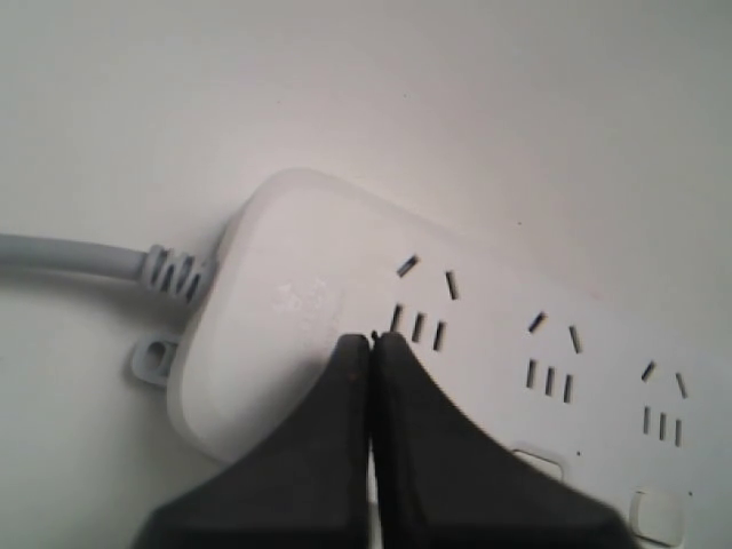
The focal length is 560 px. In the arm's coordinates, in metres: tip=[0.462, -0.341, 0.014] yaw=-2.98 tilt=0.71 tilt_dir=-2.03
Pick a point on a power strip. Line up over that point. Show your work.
Power strip: pixel (619, 411)
Where the gripper would land: (298, 390)
Offset right in the picture ≈ 0.085 m
Offset up in the picture ≈ -0.006 m
Picture right, in the arm's axes = (cos(yaw), sin(yaw)) = (cos(-2.98), sin(-2.98)) = (-0.987, -0.161)
Picture up, in the arm's axes = (-sin(yaw), cos(yaw)) = (0.161, -0.987)
Move = offset right × picture right + offset up × picture up = 0.085 × (-0.987, -0.161) + (-0.006) × (0.161, -0.987) = (-0.085, -0.008) m
Target = tip + move = (0.462, -0.341) + (-0.085, -0.008) = (0.377, -0.349) m
Length of the move = √((-0.085)² + (-0.008)²) = 0.085 m
Lined up before the move (within 0.02 m)? 0.085 ≥ 0.02, so no
